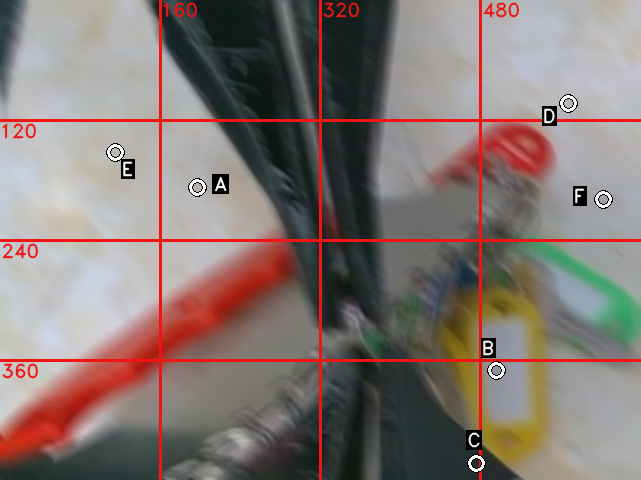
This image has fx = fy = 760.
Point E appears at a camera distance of 25.7cm.
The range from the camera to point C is 8.5cm.
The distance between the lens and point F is 23.9cm.
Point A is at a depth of 25.0cm.
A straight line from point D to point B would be 10.3cm long.
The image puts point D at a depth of 25.4cm.
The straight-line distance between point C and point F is 17.5cm.
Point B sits 20.3cm from the camera.
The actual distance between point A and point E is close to 3.1cm.
